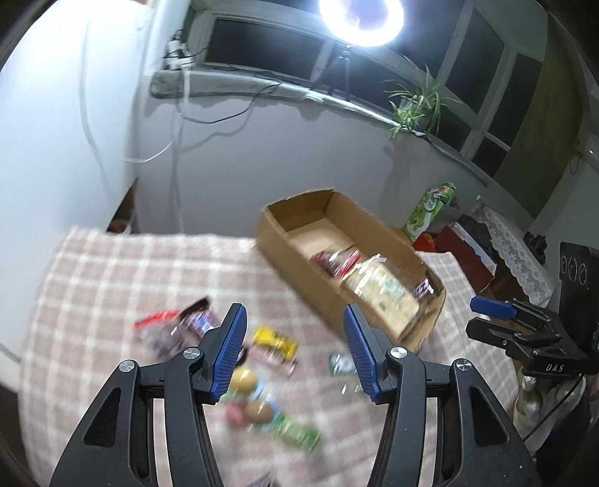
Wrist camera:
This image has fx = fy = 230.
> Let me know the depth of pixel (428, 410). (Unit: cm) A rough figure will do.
20 cm.
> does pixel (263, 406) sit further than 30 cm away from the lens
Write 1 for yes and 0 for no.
0
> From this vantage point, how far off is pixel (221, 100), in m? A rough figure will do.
0.49 m.
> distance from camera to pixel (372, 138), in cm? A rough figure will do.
66 cm.
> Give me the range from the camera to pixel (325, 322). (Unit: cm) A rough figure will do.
27 cm.
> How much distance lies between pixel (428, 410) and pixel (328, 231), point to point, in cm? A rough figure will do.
32 cm.
